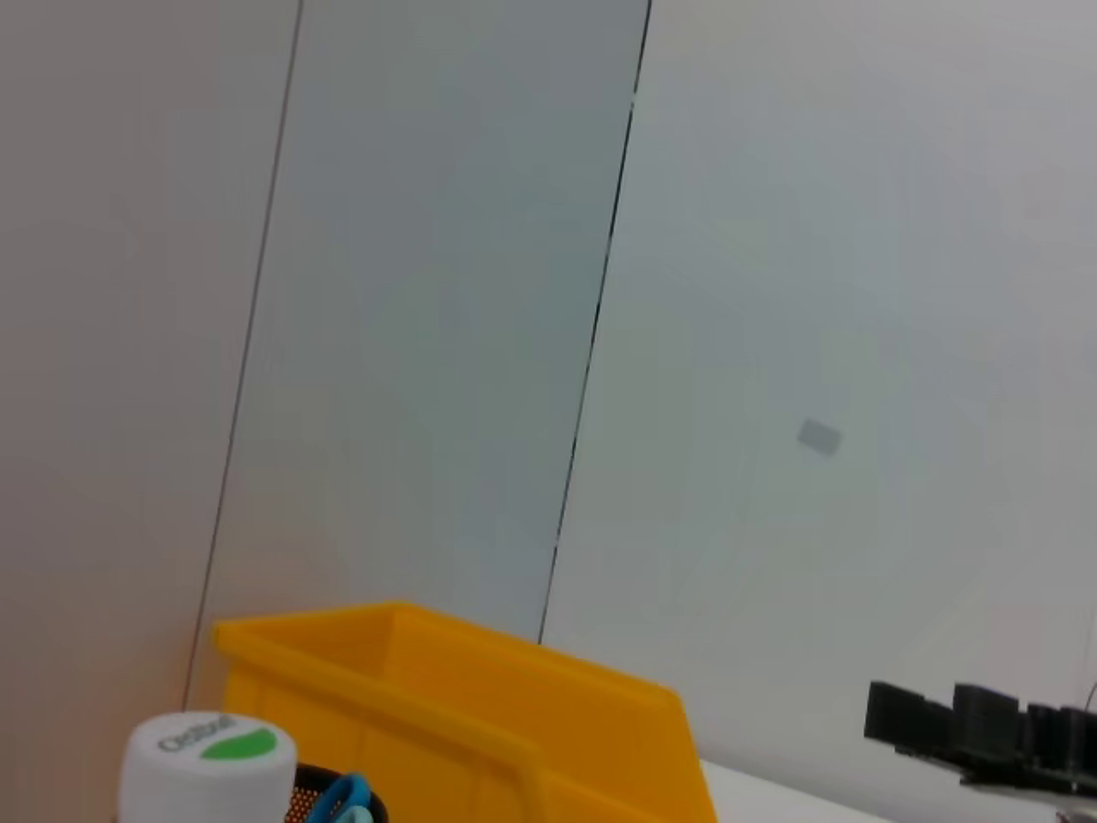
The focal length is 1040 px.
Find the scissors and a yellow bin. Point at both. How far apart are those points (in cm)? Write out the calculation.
Scissors: pixel (348, 792), depth ≈ 36.9 cm
Yellow bin: pixel (470, 724), depth ≈ 42.2 cm
Offset in the image plane ≈ 4.0 cm
Depth offset = 42.2 - 36.9 = 5.3 cm
Straight-line distance = √(offset in the image plane² + depth offset²) = √(4.0² + 5.3²) = 6.6 cm
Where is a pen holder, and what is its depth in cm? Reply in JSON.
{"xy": [311, 784], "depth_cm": 38.8}
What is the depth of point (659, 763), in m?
0.516
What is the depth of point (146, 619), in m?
0.491
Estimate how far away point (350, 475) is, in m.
0.612
